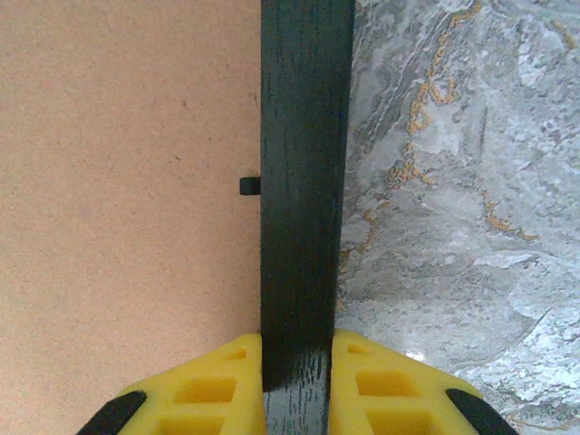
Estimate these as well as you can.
The camera's distance to the spot at (390, 253) comes out to 4.1 inches.
In camera coordinates, the spot at (327, 200) has a depth of 3.2 inches.
Measured from the camera, the spot at (383, 252) is 4.1 inches away.
The camera sees the spot at (97, 18) at a depth of 3.9 inches.
The estimated depth of the spot at (239, 172) from the camera is 4.3 inches.
When the spot at (246, 234) and the spot at (387, 388) are compared by distance to the camera, the closer is the spot at (387, 388).
